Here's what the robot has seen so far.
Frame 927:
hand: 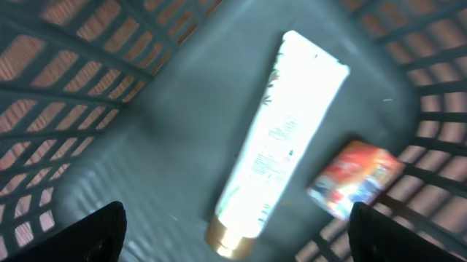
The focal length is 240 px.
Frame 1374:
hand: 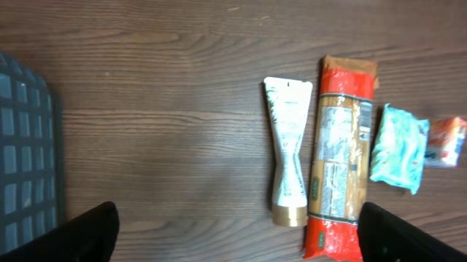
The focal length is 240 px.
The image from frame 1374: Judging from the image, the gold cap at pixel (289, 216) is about 4.3 cm long.
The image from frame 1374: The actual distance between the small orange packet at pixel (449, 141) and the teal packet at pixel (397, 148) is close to 6.8 cm.
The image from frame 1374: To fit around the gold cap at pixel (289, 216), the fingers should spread 2.3 cm.
